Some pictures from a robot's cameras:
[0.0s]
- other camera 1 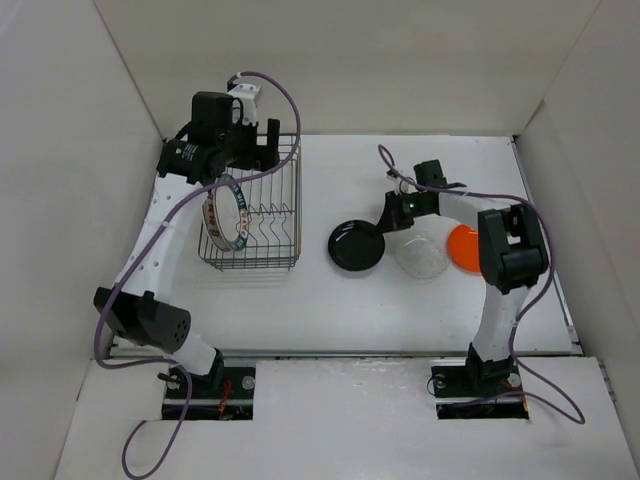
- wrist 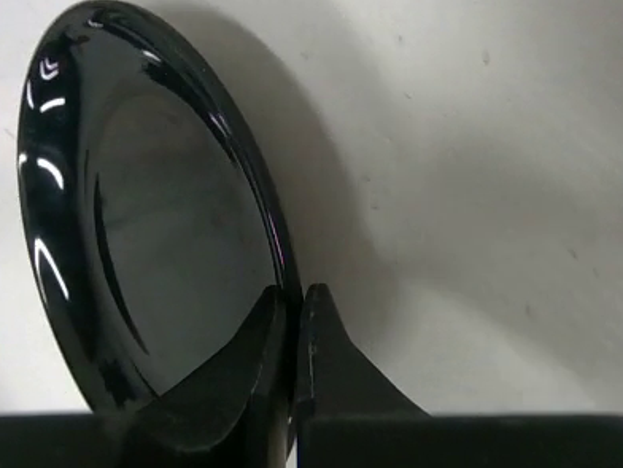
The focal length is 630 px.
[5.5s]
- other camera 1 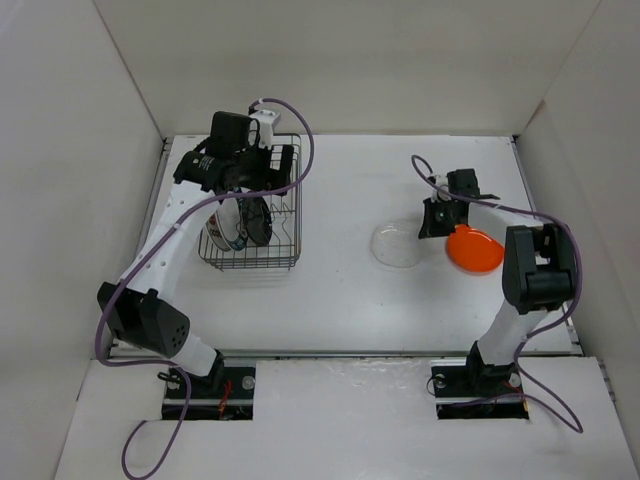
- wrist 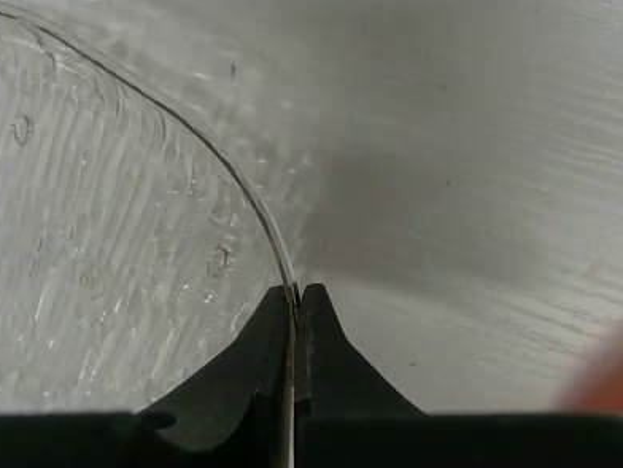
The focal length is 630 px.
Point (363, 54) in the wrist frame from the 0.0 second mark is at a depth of 14.9 centimetres.
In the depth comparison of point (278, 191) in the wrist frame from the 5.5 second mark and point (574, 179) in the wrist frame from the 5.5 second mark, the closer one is point (574, 179) in the wrist frame from the 5.5 second mark.
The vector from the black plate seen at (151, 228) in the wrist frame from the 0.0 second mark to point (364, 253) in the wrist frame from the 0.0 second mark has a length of 7.8 centimetres.
